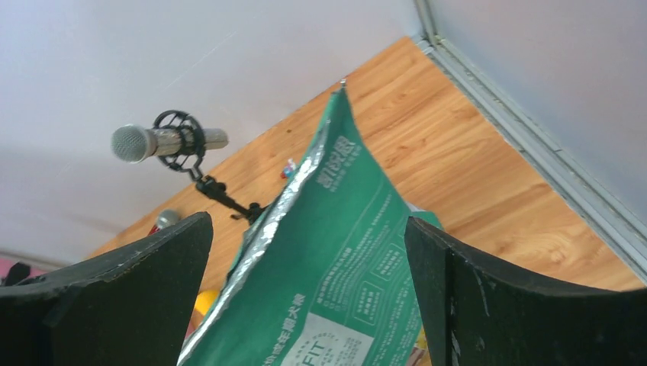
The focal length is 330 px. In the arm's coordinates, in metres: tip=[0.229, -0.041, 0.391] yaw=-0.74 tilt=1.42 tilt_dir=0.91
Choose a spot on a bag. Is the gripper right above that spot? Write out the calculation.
Bag: at (315, 306)
Going straight down, the gripper lands at: (453, 320)
Error right in the picture ≈ -0.053 m
Error up in the picture ≈ -0.020 m (measured in the arm's xy plane; from this camera angle, the point appears above the landing spot)
Picture right, in the arm's axes = (cos(yaw), sin(yaw)) = (cos(-0.74), sin(-0.74)) = (0.738, -0.674)
Picture up, in the arm's axes = (-sin(yaw), cos(yaw)) = (0.674, 0.738)
Move = error right · picture right + error up · picture up = -0.053 · (0.738, -0.674) + (-0.020) · (0.674, 0.738) = (-0.053, 0.021) m
New position = tip + move = (0.229, -0.041) + (-0.053, 0.021) = (0.176, -0.020) m
Distance to move = √((-0.053)² + 0.021²) = 0.057 m
Lined up (within 0.02 m)? 0.057 ≥ 0.02, so no
